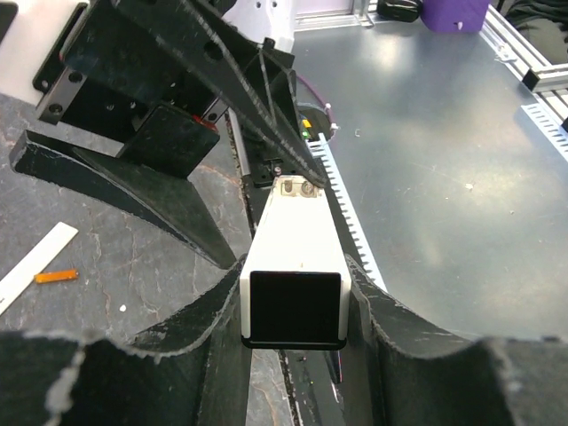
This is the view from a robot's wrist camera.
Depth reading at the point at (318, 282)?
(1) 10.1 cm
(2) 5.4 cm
(1)
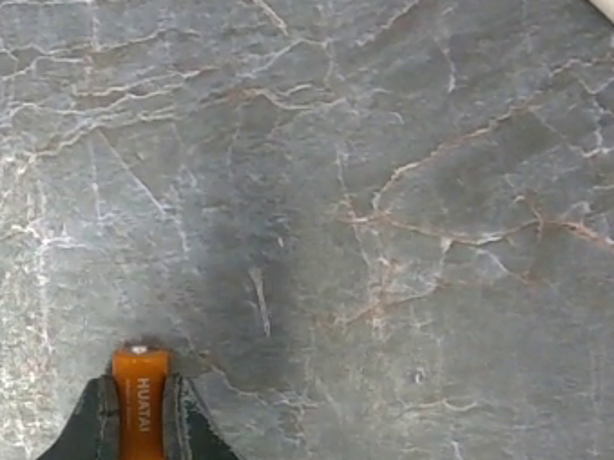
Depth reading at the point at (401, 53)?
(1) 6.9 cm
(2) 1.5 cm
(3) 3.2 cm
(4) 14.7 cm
(4)
